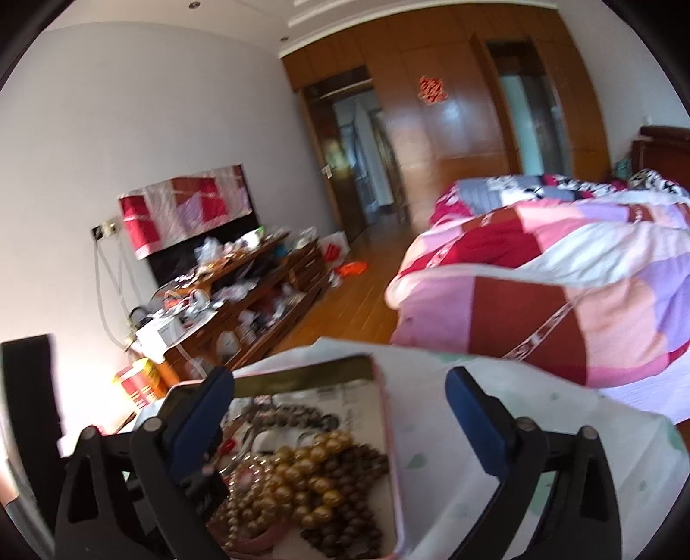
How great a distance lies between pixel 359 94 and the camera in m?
2.967

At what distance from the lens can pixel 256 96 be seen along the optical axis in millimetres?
1927

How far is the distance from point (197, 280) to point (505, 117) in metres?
2.858

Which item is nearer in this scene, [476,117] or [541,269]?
[541,269]

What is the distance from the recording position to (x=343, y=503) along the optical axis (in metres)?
0.112

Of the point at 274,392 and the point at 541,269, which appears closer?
the point at 274,392

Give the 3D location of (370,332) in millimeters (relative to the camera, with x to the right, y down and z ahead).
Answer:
(180, 204, 1395)

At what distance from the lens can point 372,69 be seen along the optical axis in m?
2.042

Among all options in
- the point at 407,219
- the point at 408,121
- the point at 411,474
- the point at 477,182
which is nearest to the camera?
the point at 411,474

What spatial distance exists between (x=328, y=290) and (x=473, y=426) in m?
1.965

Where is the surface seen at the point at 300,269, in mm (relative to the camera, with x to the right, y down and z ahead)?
(-244, -169, 1771)

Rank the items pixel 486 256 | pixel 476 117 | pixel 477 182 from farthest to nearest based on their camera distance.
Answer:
pixel 476 117 > pixel 477 182 > pixel 486 256

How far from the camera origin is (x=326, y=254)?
2.442 m

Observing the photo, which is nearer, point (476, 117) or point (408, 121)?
point (476, 117)

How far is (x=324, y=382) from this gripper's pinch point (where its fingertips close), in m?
0.094

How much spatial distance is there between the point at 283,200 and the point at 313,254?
0.721 metres

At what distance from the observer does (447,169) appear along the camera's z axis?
232.5 centimetres

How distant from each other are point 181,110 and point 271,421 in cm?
205.5

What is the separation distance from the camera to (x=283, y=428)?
0.198m

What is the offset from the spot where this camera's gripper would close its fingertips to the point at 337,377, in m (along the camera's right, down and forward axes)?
(-0.001, 0.033, 0.083)

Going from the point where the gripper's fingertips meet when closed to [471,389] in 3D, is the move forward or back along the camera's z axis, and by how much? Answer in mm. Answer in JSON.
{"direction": "back", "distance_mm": 46}

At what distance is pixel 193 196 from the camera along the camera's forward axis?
1306mm

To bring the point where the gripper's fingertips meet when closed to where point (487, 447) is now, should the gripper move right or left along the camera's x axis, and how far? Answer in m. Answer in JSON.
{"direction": "right", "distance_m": 0.047}

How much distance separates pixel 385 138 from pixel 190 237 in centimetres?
312.3

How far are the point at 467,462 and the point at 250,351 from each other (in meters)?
1.314

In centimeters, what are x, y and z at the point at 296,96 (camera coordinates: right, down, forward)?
(-48.2, -238.9, 250.7)

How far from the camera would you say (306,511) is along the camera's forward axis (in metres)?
0.113
